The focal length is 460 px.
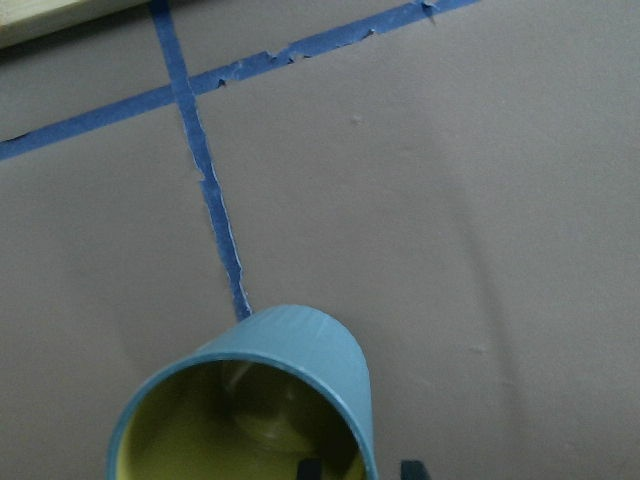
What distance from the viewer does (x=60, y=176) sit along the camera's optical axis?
244mm

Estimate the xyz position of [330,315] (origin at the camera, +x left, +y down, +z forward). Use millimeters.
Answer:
(-5, 38, 230)

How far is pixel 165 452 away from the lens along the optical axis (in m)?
0.172

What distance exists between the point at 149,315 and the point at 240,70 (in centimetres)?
13.4

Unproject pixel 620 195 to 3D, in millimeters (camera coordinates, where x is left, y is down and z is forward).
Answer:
(-139, -20, 214)

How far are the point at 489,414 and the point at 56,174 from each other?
0.825 ft

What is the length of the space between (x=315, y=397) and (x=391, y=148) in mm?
126

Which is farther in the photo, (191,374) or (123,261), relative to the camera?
(123,261)

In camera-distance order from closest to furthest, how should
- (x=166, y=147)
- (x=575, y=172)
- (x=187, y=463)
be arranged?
(x=187, y=463)
(x=575, y=172)
(x=166, y=147)

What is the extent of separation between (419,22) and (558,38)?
6.5cm

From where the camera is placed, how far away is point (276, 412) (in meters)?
0.223

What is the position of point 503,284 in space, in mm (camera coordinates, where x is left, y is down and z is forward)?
(-87, 22, 221)

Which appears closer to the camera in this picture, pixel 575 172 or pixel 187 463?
pixel 187 463

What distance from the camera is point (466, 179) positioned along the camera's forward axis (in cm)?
22.1

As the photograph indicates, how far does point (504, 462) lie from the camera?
0.222 metres

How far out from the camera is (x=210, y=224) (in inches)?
9.27

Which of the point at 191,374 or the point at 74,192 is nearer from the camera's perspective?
the point at 191,374

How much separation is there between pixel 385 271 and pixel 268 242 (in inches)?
2.36

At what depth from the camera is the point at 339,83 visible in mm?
227

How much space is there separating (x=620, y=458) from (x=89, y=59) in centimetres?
32.8

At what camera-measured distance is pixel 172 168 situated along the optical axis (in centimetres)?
23.7

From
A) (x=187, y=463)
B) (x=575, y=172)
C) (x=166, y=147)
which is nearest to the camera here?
(x=187, y=463)

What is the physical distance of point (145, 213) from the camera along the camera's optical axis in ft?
0.785
